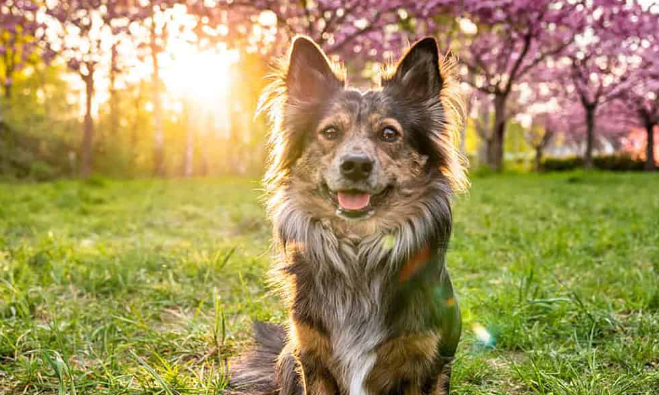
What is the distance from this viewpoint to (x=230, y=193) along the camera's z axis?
13.9 meters

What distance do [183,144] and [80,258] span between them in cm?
2216

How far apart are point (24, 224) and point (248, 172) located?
20641 mm

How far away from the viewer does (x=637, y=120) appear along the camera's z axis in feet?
110

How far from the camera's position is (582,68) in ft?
74.4

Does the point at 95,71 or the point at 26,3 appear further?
the point at 95,71

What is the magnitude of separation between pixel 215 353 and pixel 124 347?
519 millimetres

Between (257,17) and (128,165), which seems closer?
(257,17)

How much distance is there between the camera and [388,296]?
2411 millimetres

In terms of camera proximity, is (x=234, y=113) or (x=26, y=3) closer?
(x=26, y=3)

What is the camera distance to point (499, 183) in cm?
1659

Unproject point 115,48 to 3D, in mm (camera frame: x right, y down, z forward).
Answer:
(-6464, -4493, 18087)

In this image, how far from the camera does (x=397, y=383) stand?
2.39 meters

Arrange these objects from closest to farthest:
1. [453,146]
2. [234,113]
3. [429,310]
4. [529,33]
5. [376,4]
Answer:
1. [429,310]
2. [453,146]
3. [376,4]
4. [529,33]
5. [234,113]

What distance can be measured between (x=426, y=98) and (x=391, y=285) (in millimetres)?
937

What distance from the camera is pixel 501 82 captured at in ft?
73.2

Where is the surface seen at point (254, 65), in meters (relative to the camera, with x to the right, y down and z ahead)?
(-2.31, -4.06, 18.42)

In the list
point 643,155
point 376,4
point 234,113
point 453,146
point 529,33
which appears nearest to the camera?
point 453,146

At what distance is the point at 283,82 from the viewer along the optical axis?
295 cm

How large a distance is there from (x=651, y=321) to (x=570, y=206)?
674cm

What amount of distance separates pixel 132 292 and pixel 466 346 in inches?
99.7

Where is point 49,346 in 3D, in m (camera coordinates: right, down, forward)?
(-1.62, 0.86, 3.42)

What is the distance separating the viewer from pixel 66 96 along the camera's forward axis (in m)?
33.1
